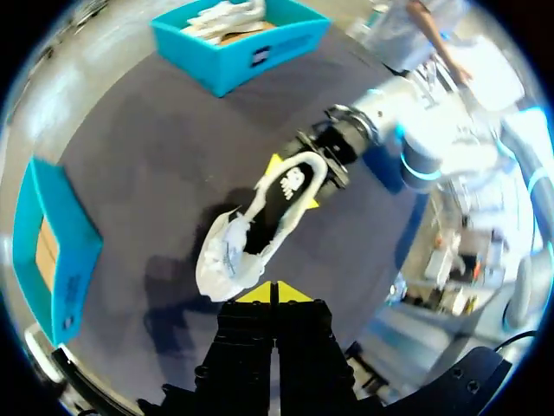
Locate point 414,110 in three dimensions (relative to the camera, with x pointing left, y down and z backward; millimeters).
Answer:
(-270, -198, -238)

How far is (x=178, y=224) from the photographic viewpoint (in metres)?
0.305

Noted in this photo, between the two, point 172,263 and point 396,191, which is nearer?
point 172,263

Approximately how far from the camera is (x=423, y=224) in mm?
1527

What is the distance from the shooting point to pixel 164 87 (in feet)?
0.980

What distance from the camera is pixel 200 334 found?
11.73 inches

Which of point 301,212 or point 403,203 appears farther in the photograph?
point 403,203

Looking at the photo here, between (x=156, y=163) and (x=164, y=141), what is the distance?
4.8cm

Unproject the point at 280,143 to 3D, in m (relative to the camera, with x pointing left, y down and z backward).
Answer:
(-0.011, -0.141, -0.358)

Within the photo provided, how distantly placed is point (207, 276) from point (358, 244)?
0.328 m

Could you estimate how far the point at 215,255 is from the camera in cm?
25.7

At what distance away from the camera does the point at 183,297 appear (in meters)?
0.297

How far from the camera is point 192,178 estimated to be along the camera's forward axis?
0.315m

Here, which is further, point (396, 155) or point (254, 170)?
point (396, 155)

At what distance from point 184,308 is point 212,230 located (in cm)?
17.2

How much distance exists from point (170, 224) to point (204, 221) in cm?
6.9

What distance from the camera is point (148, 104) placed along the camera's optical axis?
0.290 metres

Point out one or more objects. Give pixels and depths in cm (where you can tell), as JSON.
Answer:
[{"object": "shoe", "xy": [260, 217]}, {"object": "dark insole", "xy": [290, 185], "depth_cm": 32.2}]
